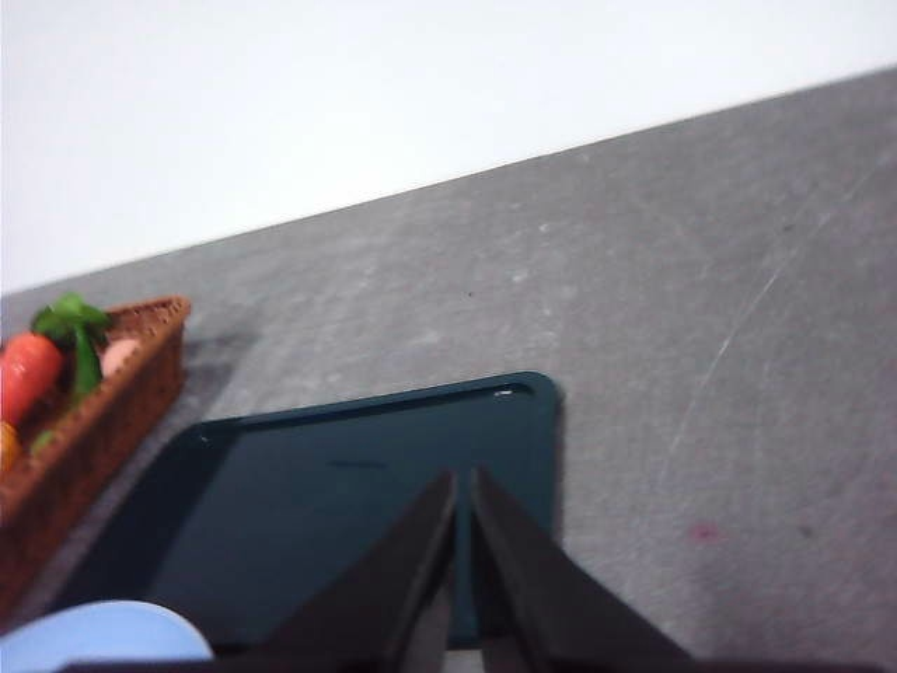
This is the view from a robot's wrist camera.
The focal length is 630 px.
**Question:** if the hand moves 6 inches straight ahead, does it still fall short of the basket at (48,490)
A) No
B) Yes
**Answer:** B)

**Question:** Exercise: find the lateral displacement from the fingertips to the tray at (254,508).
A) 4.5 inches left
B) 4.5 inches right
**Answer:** A)

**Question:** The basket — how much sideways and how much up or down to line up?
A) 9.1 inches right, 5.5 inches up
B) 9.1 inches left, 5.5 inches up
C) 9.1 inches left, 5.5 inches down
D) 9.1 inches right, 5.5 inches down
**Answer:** C)

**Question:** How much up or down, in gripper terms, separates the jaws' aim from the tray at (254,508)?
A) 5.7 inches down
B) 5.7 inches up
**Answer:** A)

